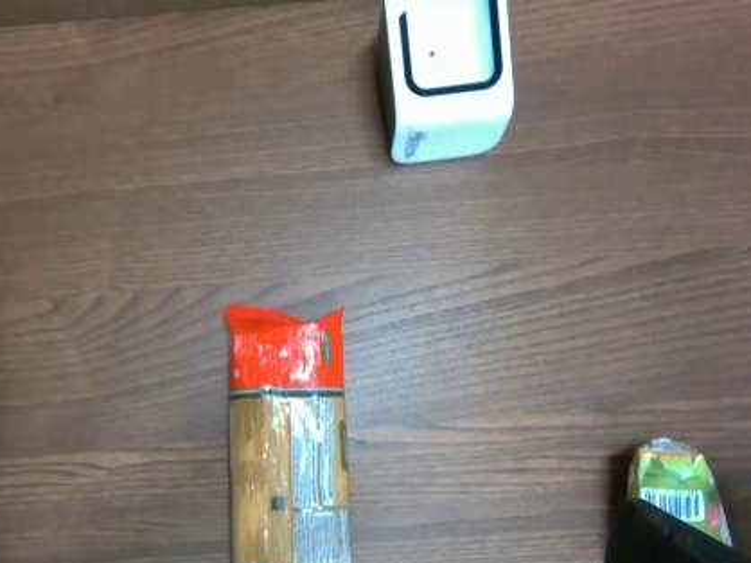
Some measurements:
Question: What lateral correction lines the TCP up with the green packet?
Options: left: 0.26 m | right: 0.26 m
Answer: right: 0.26 m

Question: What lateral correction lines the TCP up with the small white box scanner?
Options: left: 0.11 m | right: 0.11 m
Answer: right: 0.11 m

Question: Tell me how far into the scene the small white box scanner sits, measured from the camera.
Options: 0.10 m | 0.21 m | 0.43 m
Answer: 0.43 m

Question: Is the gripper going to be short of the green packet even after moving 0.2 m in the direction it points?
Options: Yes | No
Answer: Yes

